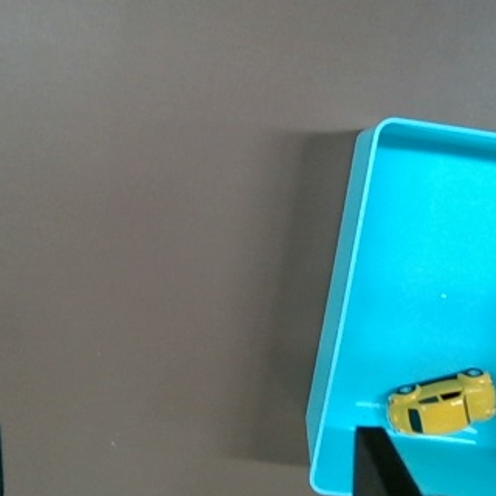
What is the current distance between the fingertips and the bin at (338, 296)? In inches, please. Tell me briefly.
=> Distance from the fingertips to the bin at (338, 296): 14.3 inches.
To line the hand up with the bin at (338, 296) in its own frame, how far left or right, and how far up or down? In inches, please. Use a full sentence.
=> Move the gripper 4.4 inches to the right and 1.8 inches down.
